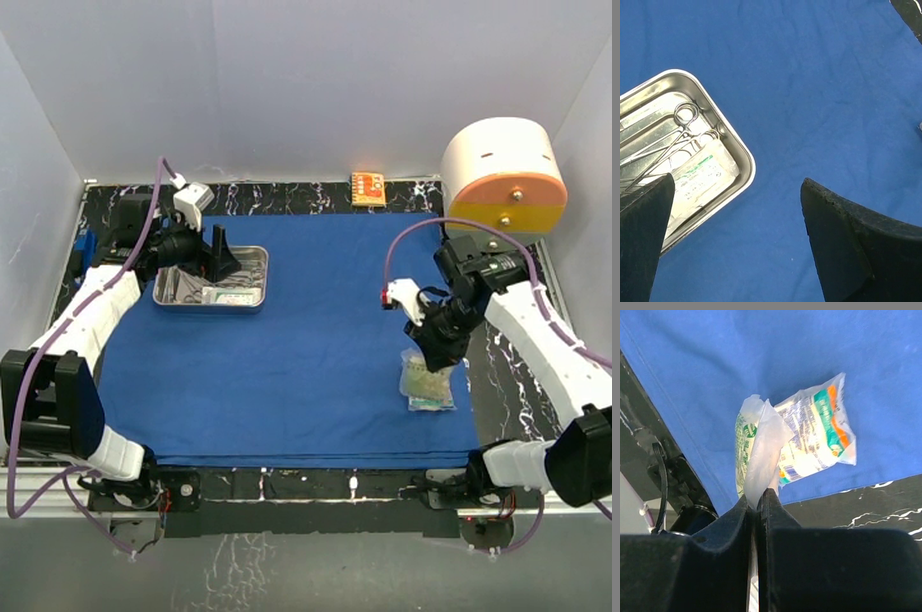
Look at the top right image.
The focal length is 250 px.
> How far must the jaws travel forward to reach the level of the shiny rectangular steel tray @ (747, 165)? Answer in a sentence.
The approach-axis offset between the TCP and the shiny rectangular steel tray @ (747, 165) is 0.09 m.
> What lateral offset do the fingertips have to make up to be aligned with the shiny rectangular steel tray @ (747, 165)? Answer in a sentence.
The arm's lateral step to align the jaws with the shiny rectangular steel tray @ (747, 165) is 0.01 m right.
